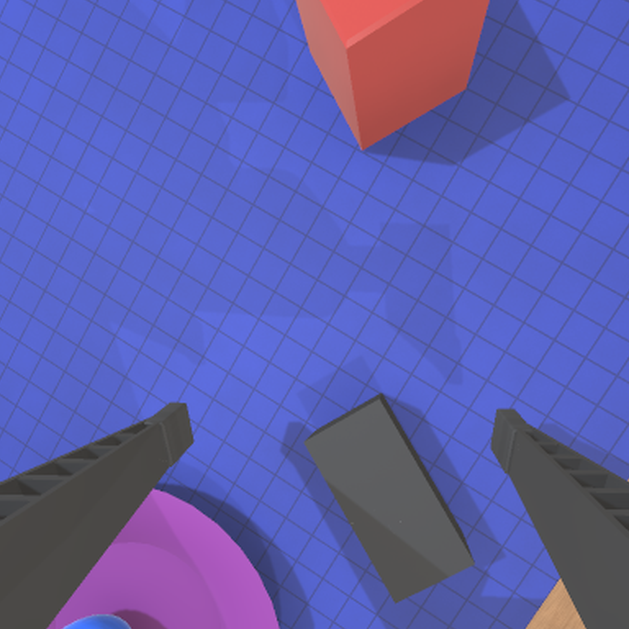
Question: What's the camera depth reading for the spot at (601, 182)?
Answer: 5.3 inches

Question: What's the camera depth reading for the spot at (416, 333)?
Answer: 5.7 inches

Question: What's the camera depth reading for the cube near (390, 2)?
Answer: 4.4 inches

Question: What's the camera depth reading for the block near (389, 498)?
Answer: 4.5 inches

